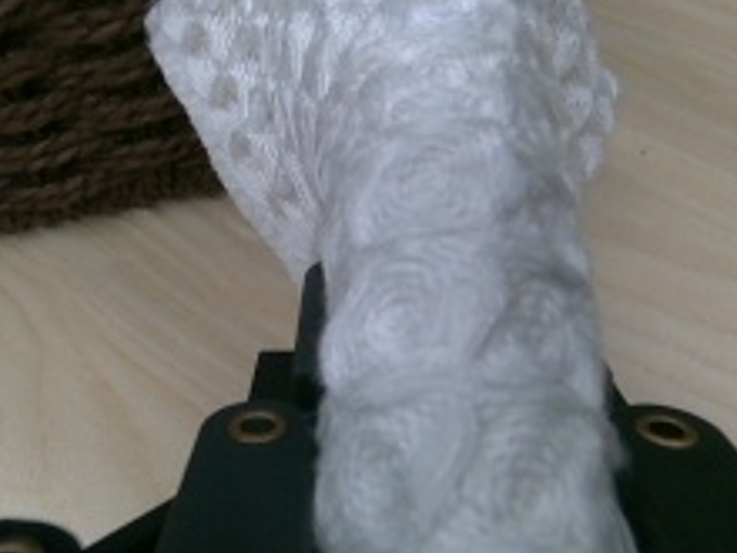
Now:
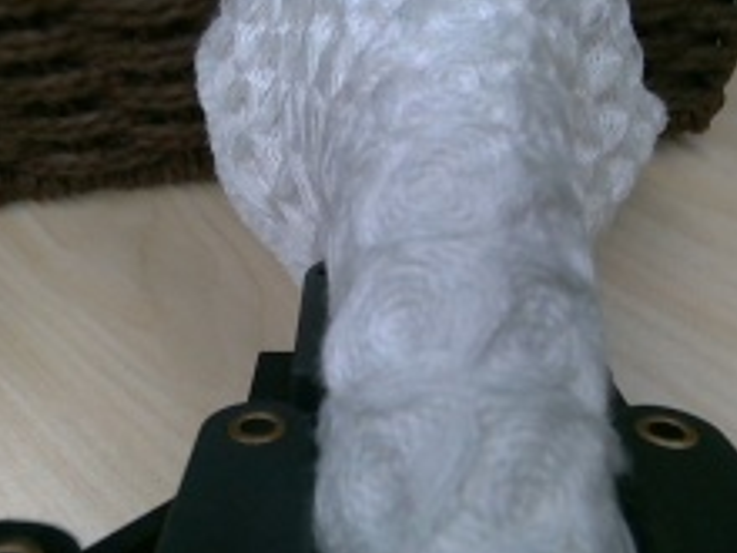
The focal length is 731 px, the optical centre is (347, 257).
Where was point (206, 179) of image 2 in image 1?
out of view
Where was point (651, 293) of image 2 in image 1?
hidden
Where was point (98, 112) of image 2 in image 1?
out of view
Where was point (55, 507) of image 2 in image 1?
out of view
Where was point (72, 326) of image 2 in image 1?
out of view
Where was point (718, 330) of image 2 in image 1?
hidden
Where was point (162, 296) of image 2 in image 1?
out of view
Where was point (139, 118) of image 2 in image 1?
out of view
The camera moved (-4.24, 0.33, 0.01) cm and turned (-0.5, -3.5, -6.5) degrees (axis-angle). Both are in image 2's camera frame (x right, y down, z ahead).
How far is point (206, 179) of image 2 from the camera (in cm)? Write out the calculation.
In image 1: out of view, so can't triangulate
Depth by eye: about 19.0 cm
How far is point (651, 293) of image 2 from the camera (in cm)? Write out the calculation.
In image 1: hidden, so can't triangulate
Depth by eye: about 17.0 cm
